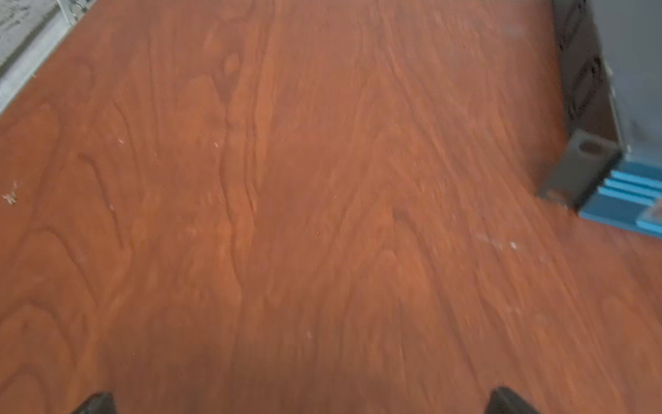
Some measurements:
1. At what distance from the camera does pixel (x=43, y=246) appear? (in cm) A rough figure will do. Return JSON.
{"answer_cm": 20}
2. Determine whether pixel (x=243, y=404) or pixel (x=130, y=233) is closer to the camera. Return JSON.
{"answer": "pixel (x=243, y=404)"}
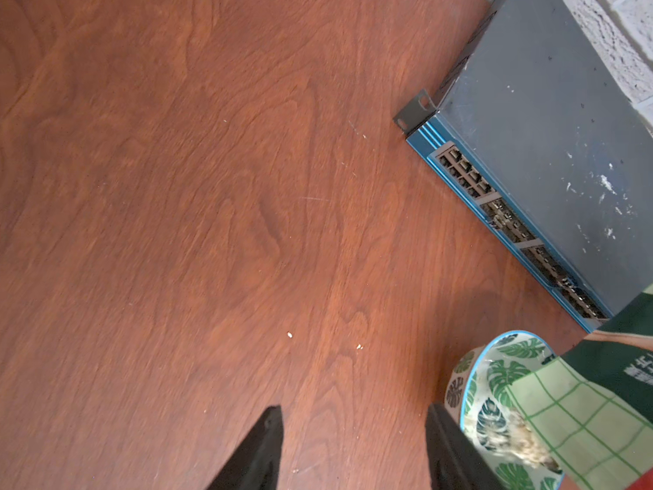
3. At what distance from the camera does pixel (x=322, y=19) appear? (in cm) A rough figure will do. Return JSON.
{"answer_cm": 26}
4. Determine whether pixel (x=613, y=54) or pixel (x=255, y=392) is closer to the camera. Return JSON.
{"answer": "pixel (x=255, y=392)"}
